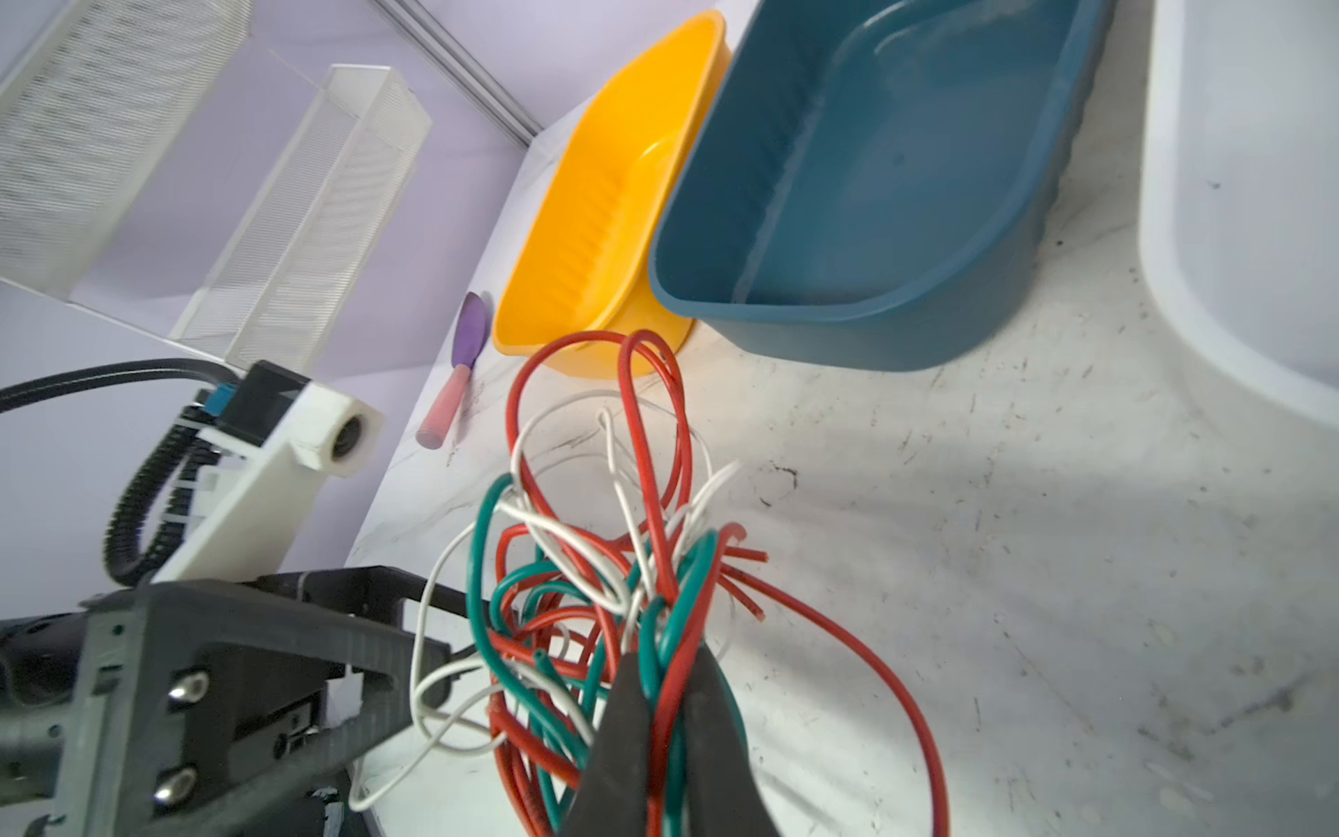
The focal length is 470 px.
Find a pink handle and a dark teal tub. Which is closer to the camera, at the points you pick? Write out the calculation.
Pink handle: at (443, 408), depth ≈ 47.3 cm
Dark teal tub: at (848, 234), depth ≈ 24.3 cm
Comparison: 24.3 < 47.3
Closer: dark teal tub
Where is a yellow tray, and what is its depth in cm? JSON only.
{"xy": [579, 286], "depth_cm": 40.1}
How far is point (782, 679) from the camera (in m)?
0.18
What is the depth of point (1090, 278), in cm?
16.7
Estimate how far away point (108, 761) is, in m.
0.11
